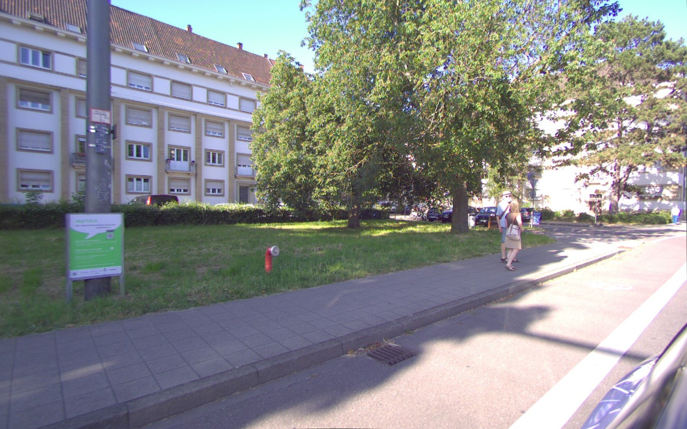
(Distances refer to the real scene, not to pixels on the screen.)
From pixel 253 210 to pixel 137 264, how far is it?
15988 millimetres

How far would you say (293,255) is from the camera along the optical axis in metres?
8.97

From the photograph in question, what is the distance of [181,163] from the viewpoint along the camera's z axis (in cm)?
3644

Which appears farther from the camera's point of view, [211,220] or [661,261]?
[211,220]

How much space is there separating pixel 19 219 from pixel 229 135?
2533 cm

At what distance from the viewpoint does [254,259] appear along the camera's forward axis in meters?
8.13

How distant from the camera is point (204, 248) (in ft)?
33.5

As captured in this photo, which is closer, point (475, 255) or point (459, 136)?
point (475, 255)

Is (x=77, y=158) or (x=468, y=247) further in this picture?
(x=77, y=158)

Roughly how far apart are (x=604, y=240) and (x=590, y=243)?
6.86 ft

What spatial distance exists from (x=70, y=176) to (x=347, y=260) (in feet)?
105

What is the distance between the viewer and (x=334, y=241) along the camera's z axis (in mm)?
11689

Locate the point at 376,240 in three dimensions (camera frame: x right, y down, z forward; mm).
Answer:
(1328, 1026, 12498)

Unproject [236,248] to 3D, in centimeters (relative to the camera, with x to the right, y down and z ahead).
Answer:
(-292, 104, 1015)

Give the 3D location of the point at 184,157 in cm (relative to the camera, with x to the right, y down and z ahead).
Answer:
(-1605, -528, 3703)

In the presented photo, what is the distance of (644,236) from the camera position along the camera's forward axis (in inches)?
730

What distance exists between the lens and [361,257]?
872 centimetres

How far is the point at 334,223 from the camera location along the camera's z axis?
2370 centimetres

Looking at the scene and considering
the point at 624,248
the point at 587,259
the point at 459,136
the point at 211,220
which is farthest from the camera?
the point at 211,220

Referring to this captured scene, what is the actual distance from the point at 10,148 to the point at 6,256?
26.6 meters

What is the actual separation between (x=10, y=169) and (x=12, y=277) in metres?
29.4

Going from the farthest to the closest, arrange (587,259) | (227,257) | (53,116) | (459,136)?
(53,116) → (459,136) → (587,259) → (227,257)

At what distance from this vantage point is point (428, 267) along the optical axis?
7.88m
